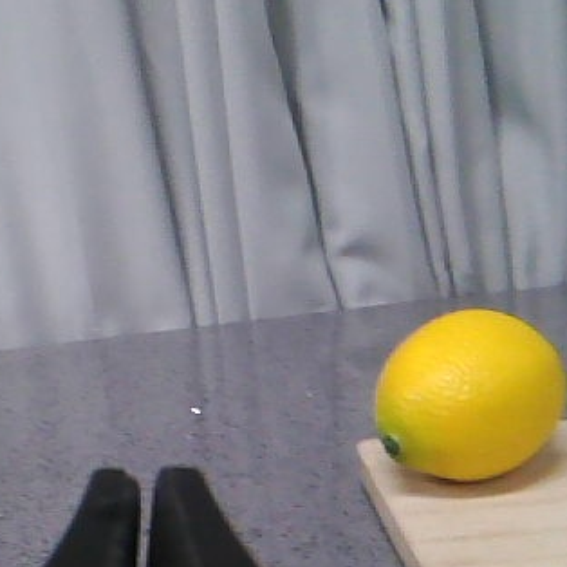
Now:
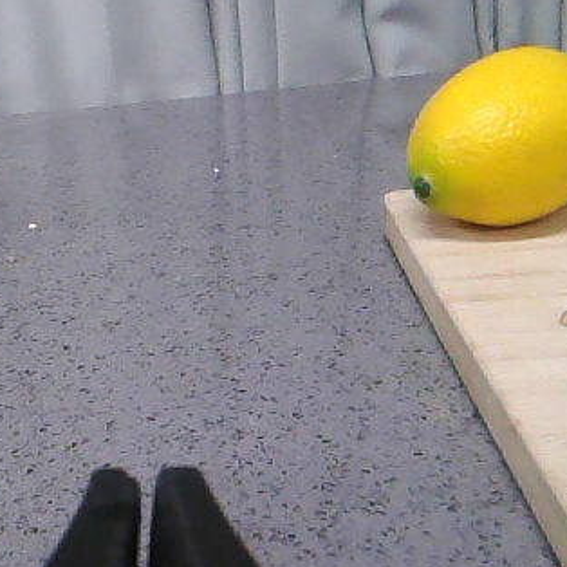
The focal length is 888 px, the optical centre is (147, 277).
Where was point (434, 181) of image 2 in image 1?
[401, 440]
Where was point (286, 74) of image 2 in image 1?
[256, 306]
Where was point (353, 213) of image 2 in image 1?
[329, 458]
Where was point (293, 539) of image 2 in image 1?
out of view
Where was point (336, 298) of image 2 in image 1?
[321, 558]
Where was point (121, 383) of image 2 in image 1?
out of view
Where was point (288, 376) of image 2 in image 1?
out of view
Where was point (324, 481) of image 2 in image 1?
out of view
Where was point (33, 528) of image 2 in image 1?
out of view
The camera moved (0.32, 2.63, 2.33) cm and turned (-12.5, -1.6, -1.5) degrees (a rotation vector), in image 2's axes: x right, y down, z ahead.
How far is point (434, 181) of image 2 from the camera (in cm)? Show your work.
Match in image 1: (401, 440)
Lens distortion: small
Without the rotation = (401, 440) rotated by (12.5, 1.6, 1.5) degrees = (422, 252)
Parallax in y = 252 - 181 = 71 px
Pixels from centre = 252 - 277 = -25 px
Depth = (focal length · move down - pixels from centre · move ahead) / parallax = (888 · 2.63 - (-25) · 2.33) / 71 = (2335.44 - (-58.25)) / 71 = 2393.69 / 71 = 33.7 cm
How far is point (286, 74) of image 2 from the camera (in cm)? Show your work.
Match in image 1: (256, 306)
Lens distortion: small
Without the rotation = (256, 306) rotated by (12.5, 1.6, 1.5) degrees = (285, 113)
Parallax in y = 113 - 74 = 39 px
Pixels from centre = 113 - 277 = -164 px
Depth = (focal length · move down - pixels from centre · move ahead) / parallax = (888 · 2.63 - (-164) · 2.33) / 39 = (2335.44 - (-382.12)) / 39 = 2717.56 / 39 = 69.7 cm
